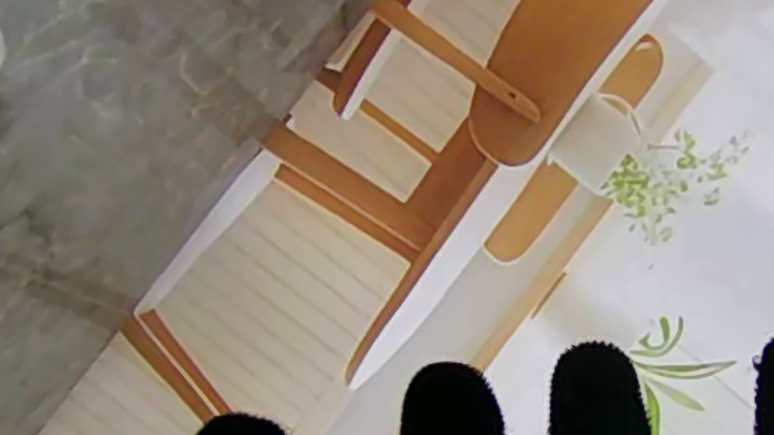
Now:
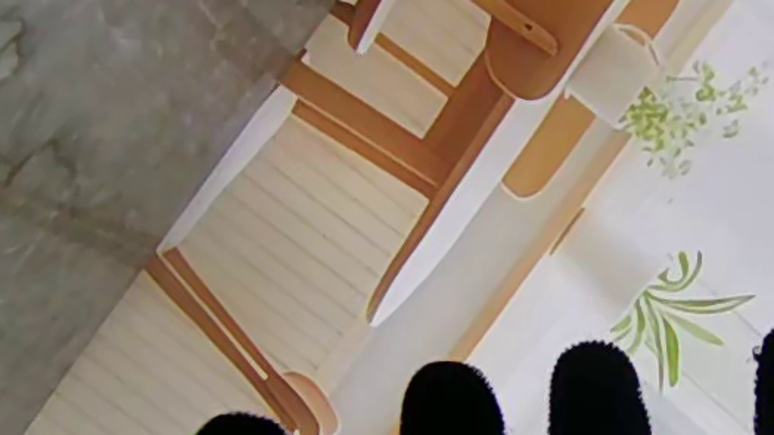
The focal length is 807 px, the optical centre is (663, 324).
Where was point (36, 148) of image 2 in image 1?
[10, 217]
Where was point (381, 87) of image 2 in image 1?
[365, 152]
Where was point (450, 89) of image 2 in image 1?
[434, 154]
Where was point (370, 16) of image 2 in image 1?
[356, 83]
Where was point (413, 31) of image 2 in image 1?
[398, 98]
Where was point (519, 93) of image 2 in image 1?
[502, 159]
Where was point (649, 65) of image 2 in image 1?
[631, 133]
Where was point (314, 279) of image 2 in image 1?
[293, 342]
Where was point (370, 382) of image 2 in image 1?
out of view
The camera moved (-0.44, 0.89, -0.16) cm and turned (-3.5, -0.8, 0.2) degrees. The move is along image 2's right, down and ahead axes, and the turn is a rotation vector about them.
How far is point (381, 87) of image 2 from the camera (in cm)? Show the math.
Same point in image 1: (365, 152)
Lens distortion: small
Without the rotation = (365, 152) rotated by (3.5, 0.8, -0.2) degrees = (373, 102)
Disparity in y = 102 - 87 = 15 px
Pixels from centre = 102 - 324 = -222 px
Depth = (focal length * move down - pixels from centre * move ahead) / disparity = (807 * 0.89 - (-222) * (-0.16)) / 15 = (718.23 - 35.52) / 15 = 682.71 / 15 = 45.5 cm
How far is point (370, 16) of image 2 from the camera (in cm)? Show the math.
Same point in image 1: (356, 83)
Lens distortion: small
Without the rotation = (356, 83) rotated by (3.5, 0.8, -0.2) degrees = (362, 31)
Disparity in y = 31 - 16 = 15 px
Pixels from centre = 31 - 324 = -293 px
Depth = (focal length * move down - pixels from centre * move ahead) / disparity = (807 * 0.89 - (-293) * (-0.16)) / 15 = (718.23 - 46.88) / 15 = 671.35 / 15 = 44.8 cm
